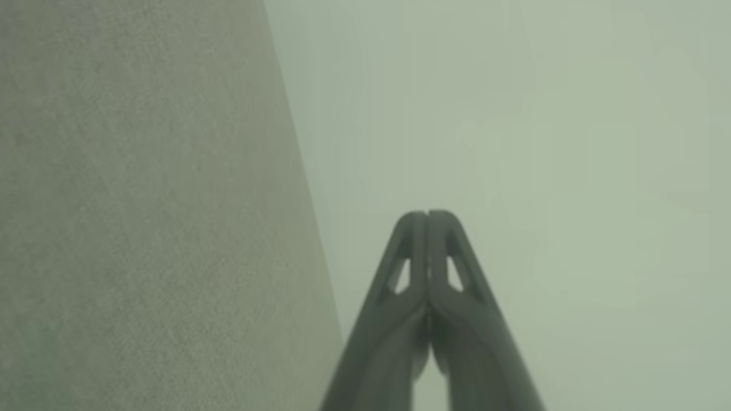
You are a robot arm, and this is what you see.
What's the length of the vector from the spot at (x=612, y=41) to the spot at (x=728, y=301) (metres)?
0.379 metres
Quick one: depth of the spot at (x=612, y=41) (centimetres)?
52.4 centimetres
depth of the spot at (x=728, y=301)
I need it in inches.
23.7 inches
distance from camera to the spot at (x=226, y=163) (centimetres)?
31.4 centimetres
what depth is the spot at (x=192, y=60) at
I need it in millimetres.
282 millimetres
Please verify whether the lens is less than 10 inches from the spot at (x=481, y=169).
No
